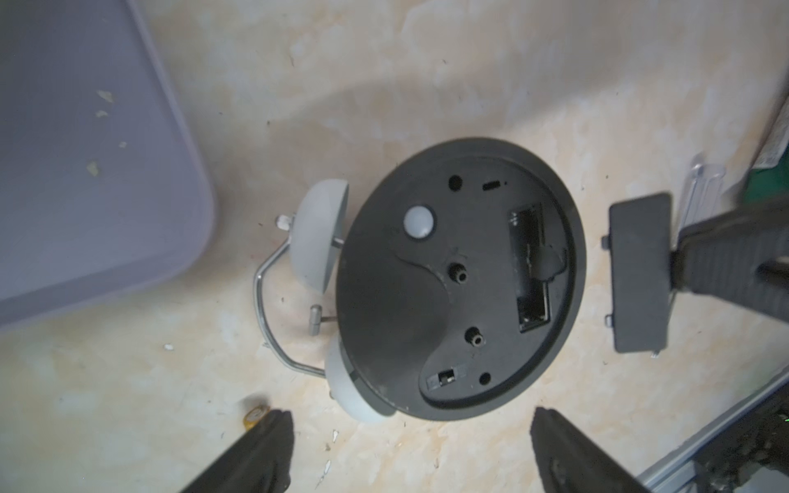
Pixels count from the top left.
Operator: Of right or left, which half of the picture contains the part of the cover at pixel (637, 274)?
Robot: right
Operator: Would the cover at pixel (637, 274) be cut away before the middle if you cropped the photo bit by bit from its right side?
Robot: yes
